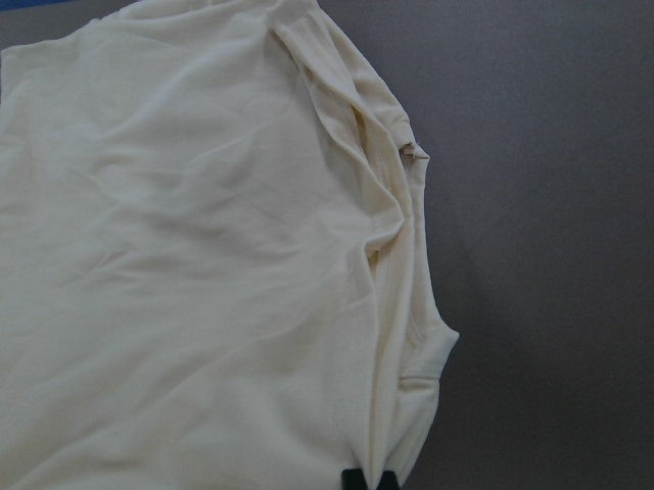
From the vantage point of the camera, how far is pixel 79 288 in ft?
0.936

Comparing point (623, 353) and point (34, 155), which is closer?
point (623, 353)

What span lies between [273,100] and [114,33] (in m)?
0.130

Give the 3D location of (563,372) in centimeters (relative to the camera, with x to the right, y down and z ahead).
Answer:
(12.8, 7.0, 25.6)

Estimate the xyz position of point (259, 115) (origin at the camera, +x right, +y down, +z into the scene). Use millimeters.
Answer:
(-45, -83, 307)

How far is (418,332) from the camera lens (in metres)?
0.236

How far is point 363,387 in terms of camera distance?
22.3 centimetres

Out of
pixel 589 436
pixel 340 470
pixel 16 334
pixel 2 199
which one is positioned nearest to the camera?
pixel 340 470

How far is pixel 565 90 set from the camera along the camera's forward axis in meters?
0.292

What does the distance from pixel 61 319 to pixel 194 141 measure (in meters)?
0.135

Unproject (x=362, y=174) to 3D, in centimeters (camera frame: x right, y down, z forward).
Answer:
(2.0, -4.1, 27.7)

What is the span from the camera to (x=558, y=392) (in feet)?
0.833

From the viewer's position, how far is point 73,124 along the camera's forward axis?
0.326 m

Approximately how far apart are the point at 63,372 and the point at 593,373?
292mm

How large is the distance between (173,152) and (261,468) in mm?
198

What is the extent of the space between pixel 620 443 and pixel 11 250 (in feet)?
1.233

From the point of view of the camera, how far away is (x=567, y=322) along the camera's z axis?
26.2 cm

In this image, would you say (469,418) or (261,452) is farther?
(469,418)

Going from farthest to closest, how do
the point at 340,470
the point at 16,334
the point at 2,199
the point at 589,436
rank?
the point at 2,199, the point at 16,334, the point at 589,436, the point at 340,470

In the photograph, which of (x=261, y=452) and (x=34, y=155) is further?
(x=34, y=155)

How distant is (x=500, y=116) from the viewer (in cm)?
29.3

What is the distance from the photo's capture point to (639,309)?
0.258 metres

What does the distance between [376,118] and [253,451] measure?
195mm
